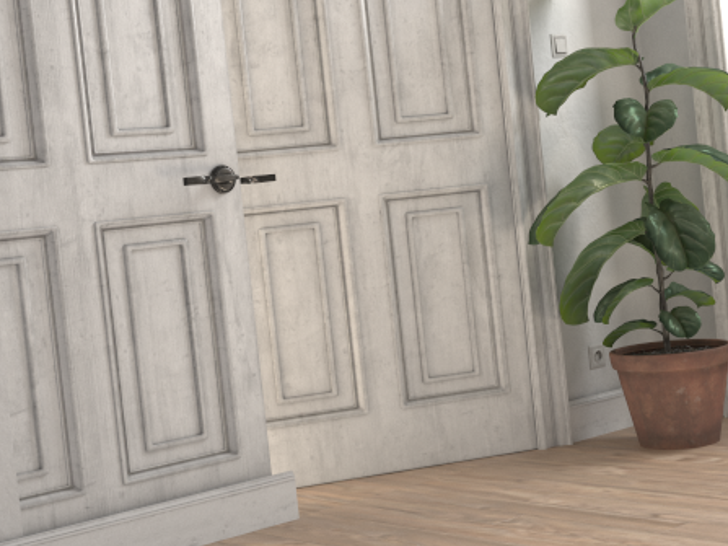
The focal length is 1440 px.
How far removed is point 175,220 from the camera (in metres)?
3.99

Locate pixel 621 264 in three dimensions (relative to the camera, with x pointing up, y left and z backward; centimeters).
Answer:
(3, -91, -511)

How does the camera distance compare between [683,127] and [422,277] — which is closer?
[422,277]

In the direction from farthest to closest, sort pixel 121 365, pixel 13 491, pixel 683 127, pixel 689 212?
pixel 683 127 → pixel 689 212 → pixel 121 365 → pixel 13 491

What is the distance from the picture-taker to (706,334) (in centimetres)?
513

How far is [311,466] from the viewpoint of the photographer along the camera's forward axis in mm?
4612

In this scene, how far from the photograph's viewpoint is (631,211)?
5.15 metres

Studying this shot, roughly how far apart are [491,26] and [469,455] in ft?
4.64

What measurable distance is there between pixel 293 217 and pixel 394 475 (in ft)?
2.91

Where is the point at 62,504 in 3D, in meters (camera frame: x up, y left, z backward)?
(-0.59, 0.77, -3.73)

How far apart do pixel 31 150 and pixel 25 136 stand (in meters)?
0.04

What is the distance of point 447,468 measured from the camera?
467 cm

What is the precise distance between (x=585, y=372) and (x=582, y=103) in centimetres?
93

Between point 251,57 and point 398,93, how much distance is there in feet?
1.62

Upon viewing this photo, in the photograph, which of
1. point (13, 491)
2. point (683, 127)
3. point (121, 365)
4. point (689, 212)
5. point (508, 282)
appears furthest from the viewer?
point (683, 127)

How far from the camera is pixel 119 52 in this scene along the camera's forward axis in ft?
12.8

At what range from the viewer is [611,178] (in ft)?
15.1

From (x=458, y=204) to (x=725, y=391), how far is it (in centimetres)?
105

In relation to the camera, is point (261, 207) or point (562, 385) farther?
point (562, 385)

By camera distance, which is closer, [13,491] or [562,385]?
[13,491]

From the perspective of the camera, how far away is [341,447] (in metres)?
4.64

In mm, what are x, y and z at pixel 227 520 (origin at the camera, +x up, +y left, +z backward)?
(-681, 376, -3991)

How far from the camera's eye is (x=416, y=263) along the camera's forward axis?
15.5 feet
